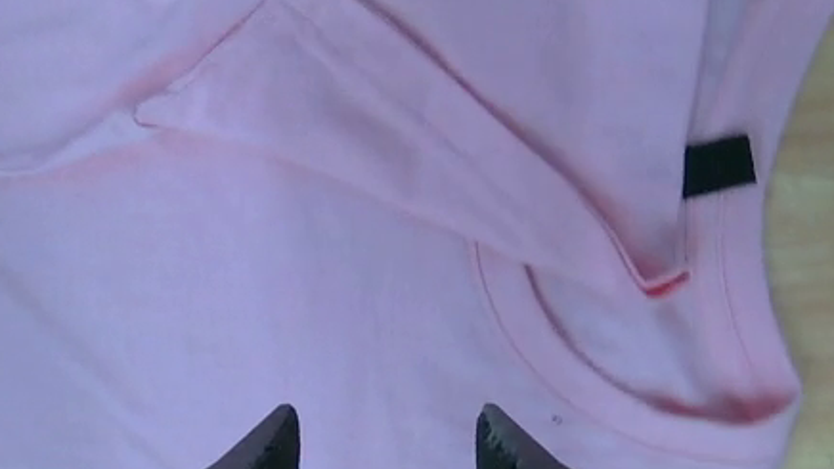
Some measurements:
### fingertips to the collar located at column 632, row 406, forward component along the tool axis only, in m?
Looks like 0.062 m.

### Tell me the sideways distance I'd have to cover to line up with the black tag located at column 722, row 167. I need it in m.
My estimate is 0.103 m to the right.

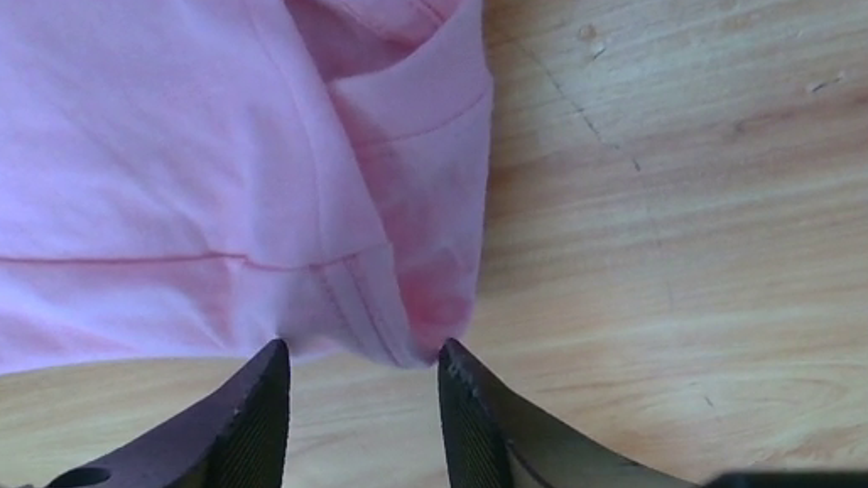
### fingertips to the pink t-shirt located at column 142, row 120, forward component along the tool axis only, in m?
Looks like 0.032 m.

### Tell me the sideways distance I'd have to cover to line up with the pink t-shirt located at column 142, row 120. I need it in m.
My estimate is 0.047 m to the left.

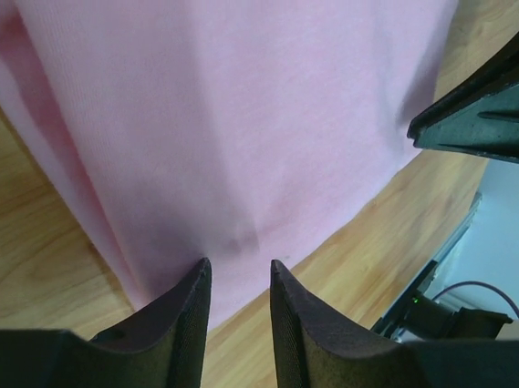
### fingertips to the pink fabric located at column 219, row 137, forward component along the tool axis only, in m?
Looks like 0.025 m.

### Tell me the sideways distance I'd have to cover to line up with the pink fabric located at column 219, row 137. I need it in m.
My estimate is 0.007 m to the left.

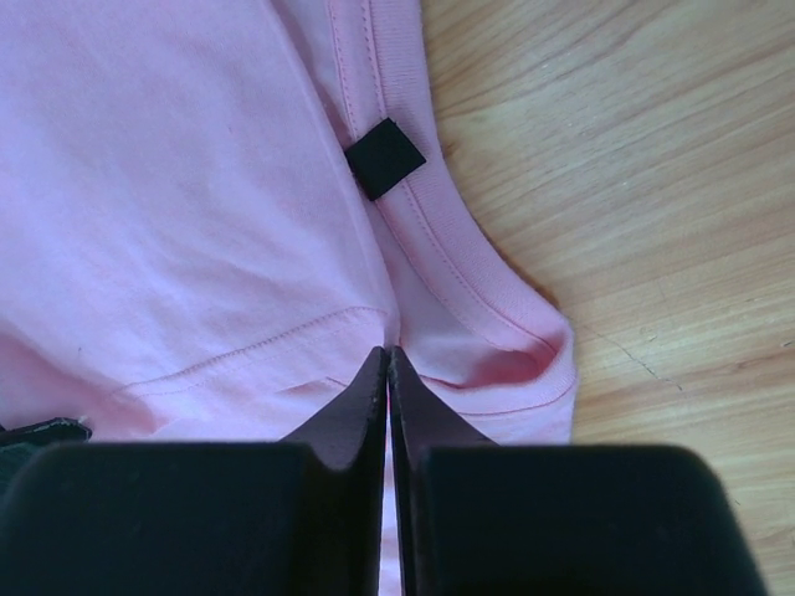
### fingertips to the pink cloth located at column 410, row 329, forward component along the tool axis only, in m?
Looks like 0.014 m.

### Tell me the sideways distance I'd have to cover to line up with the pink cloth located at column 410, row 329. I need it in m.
My estimate is 0.007 m to the right.

